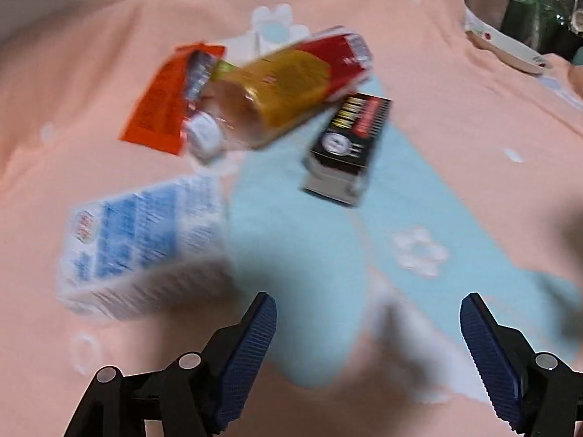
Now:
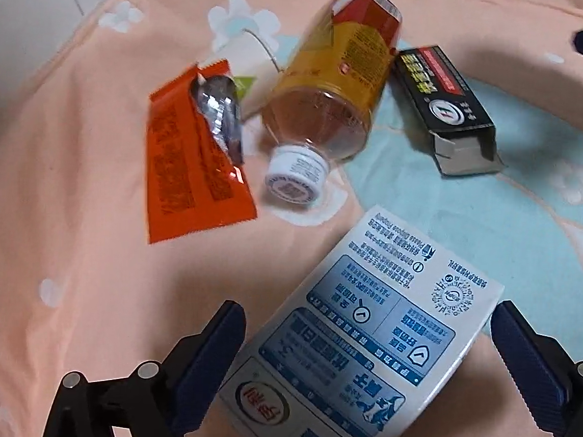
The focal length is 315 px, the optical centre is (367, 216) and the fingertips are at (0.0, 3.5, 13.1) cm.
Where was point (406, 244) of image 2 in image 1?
[203, 192]
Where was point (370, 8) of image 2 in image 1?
[338, 48]
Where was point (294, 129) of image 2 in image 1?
[224, 109]
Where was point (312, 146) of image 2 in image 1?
[223, 123]
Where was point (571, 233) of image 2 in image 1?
[375, 284]
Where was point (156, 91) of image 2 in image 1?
[180, 46]
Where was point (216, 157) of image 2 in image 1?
[179, 105]
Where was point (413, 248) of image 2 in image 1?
[204, 197]
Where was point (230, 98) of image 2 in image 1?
[211, 73]
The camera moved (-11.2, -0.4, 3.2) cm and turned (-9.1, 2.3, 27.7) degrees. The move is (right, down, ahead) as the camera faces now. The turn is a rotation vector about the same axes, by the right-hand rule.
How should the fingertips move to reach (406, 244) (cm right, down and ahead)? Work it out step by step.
Same point in image 1: (203, 192)
Lens distortion: too large to triangulate
Depth by eye ≈ 12.2 cm
Right of the camera = (x - centre x) × depth / focal length = (406 - 367) × 12.2 / 315 = 1.5 cm
Down from the camera = (y - centre y) × depth / focal length = (244 - 216) × 12.2 / 315 = 1.1 cm
Offset = (right, down, depth) - fingertips = (1.5, 1.1, 12.2) - (0.0, 3.5, 13.1) = (1.5, -2.4, -0.9) cm
Between the fingers? no
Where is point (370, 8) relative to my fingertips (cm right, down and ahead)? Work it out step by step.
Same point in image 1: (338, 48)
Lens distortion: too large to triangulate
Depth by eye ≈ 19.0 cm
Right of the camera ≈ 0.2 cm
Down from the camera ≈ -14.9 cm
Offset = (right, down, depth) - fingertips = (0.2, -14.9, 19.0) - (0.0, 3.5, 13.1) = (0.2, -18.4, 5.9) cm
Between the fingers? no
